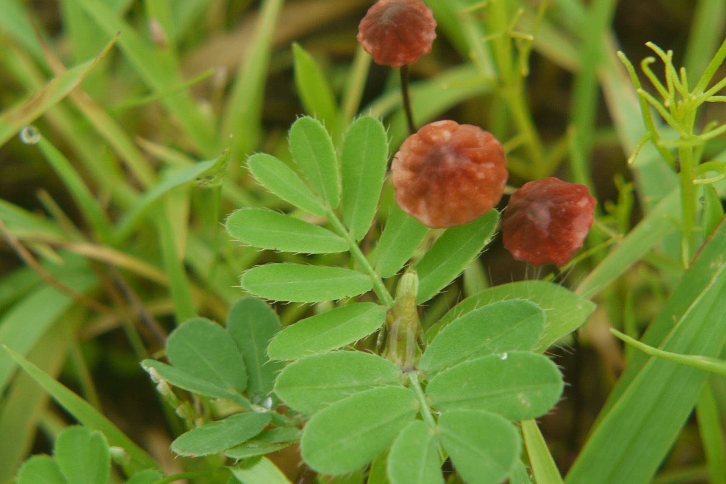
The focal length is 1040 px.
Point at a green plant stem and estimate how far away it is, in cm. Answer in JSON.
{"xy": [361, 260], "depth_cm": 9.9}
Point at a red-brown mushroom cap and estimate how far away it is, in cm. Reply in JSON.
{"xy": [449, 173], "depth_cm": 9.0}
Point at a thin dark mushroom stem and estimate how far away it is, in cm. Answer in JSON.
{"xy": [407, 99], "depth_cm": 11.1}
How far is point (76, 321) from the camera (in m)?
0.130
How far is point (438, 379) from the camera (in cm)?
9.0
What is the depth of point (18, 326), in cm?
12.6
